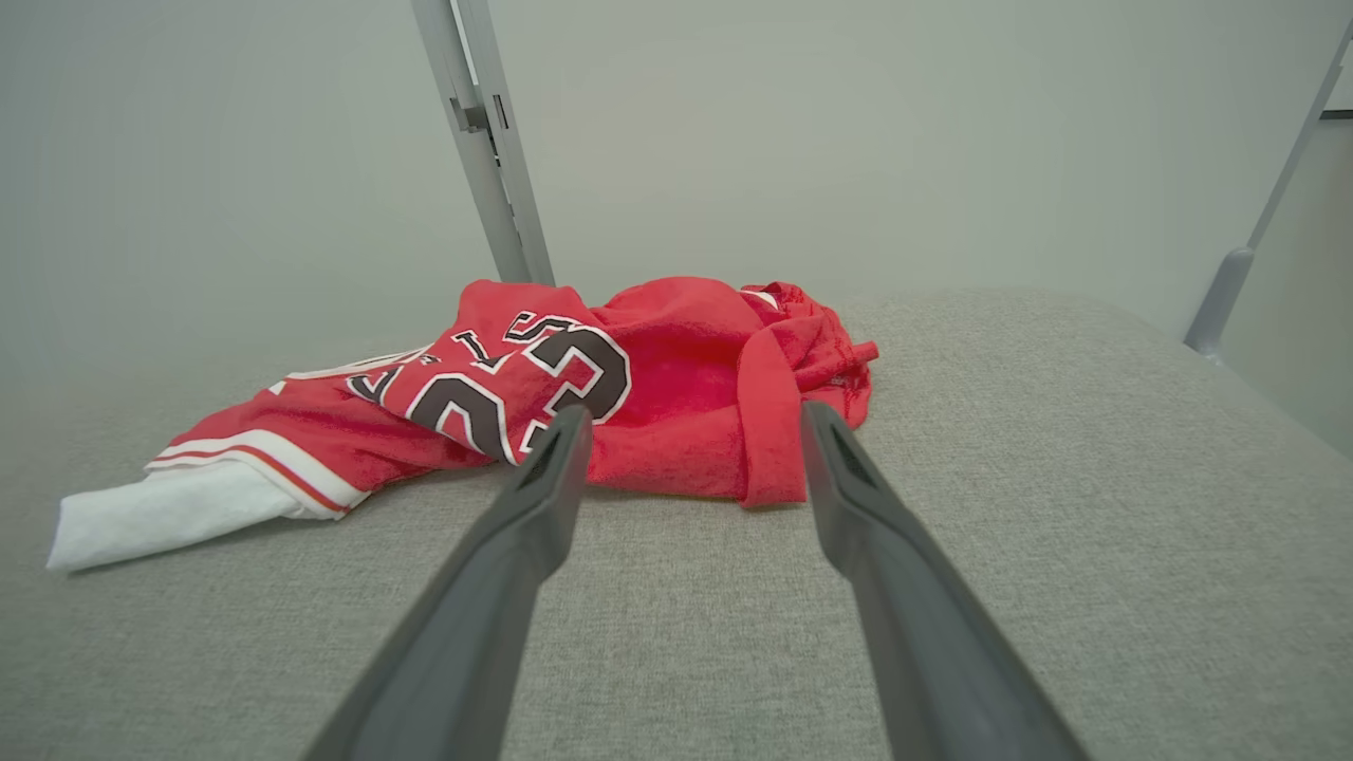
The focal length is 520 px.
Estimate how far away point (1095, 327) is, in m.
0.343
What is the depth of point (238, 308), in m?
0.737
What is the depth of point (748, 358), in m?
0.252
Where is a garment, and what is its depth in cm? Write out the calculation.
Location: (692, 363)
Edge pixels: (188, 432), (868, 371)
Span in the image = √((868 − 188)² + (432 − 371)²) = 683 px
Real span ≈ 36.1 cm
Depth = focal length × real span / span in the image = 520 × 36.1 / 683 = 27.5 cm
